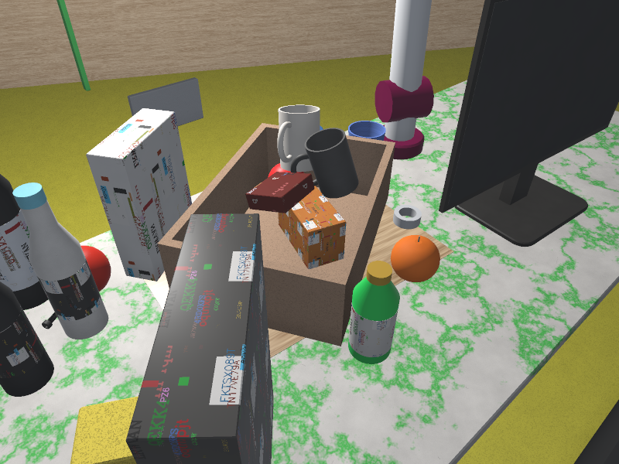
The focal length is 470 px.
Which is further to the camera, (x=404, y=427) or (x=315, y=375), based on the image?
(x=315, y=375)

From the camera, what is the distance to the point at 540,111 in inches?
29.70

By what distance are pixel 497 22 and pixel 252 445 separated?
539 millimetres

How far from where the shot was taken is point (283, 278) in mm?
601

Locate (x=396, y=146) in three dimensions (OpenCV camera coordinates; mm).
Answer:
(190, -186, 1027)

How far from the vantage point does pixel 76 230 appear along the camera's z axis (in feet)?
6.776

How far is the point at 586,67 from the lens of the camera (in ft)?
2.528

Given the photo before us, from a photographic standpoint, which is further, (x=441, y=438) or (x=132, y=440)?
(x=441, y=438)

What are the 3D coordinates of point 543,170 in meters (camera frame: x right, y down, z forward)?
(0.504, -0.133, 1.015)

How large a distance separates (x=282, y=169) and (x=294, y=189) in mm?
147

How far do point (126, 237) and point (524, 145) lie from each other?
65.3cm

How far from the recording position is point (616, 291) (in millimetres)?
1793

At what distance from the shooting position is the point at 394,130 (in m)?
1.030

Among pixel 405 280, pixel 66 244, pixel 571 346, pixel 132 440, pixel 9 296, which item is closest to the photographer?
pixel 132 440

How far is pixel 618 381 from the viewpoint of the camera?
1.488 metres

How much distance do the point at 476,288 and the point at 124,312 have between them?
1.766 ft

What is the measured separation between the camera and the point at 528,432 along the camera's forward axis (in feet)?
4.448

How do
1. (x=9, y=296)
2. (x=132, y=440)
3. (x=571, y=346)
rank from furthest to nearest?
(x=571, y=346)
(x=9, y=296)
(x=132, y=440)

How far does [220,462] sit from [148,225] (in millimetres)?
487

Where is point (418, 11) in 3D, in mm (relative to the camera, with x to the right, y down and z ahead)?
(204, -413, 885)

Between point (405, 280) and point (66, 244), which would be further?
point (405, 280)

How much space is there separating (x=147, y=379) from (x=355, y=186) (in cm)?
57.3

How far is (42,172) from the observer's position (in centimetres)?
244.1
